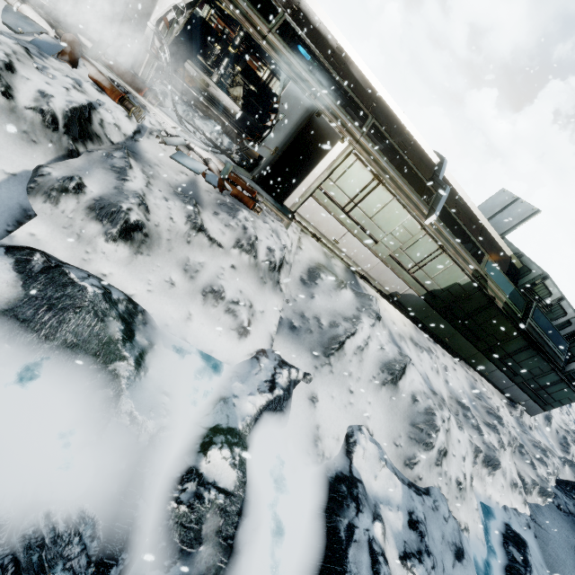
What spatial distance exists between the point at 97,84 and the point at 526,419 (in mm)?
22947

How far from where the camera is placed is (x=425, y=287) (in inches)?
444

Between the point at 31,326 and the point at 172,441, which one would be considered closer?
the point at 31,326

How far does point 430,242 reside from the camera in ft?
33.0

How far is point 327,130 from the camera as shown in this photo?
27.2 feet

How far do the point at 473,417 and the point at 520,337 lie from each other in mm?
4857

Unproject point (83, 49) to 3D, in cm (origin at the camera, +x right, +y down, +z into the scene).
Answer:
(-482, -561, 678)

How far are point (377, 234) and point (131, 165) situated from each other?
7609 mm

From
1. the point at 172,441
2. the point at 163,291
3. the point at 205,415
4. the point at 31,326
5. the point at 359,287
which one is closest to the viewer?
the point at 31,326

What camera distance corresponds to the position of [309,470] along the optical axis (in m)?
5.51

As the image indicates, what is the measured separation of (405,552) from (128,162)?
29.9 ft

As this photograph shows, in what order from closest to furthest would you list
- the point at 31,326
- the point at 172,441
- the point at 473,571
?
the point at 31,326 < the point at 172,441 < the point at 473,571

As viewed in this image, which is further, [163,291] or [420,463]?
[420,463]

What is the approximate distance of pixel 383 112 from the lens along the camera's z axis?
32.7 ft

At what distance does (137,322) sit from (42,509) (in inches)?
94.5

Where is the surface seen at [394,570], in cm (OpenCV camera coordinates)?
(189, 498, 507)

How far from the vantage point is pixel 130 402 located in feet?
13.1

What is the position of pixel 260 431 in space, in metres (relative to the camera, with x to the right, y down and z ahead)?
(-0.50, 2.65, 5.29)

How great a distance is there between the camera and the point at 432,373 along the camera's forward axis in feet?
35.0

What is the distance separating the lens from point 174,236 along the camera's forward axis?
18.7 feet

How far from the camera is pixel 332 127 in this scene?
8.22m

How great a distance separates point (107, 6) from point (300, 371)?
9.91 metres

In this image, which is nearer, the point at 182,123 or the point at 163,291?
the point at 163,291
